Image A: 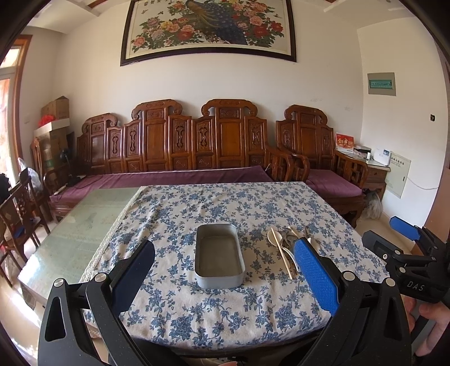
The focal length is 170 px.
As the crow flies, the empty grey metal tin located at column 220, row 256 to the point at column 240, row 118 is 4.4 ft.
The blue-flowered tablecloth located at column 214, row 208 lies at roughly 2.4 ft from the camera.
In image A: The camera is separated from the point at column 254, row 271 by 1.4 ft.
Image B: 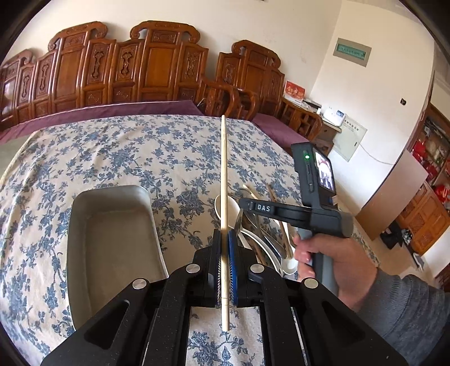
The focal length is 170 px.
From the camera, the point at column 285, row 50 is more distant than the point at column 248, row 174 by 2.5 ft.
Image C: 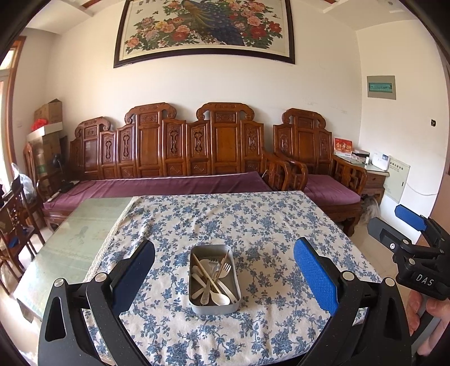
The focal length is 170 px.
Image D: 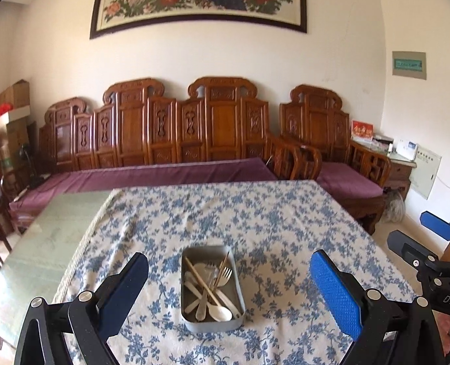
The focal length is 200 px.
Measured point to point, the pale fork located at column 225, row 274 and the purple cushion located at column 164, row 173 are 3.2 ft apart.
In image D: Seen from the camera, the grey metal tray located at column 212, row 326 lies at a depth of 1.0 ft.
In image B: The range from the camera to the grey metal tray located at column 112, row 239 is 0.7 ft.
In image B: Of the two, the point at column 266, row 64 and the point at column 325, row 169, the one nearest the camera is the point at column 325, row 169.
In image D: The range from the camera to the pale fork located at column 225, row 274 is 1.5 ft.
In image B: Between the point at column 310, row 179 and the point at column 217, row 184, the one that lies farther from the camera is the point at column 217, row 184.
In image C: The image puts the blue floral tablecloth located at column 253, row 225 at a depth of 2.2 ft.
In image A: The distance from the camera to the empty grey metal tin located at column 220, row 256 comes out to 1.6 ft.
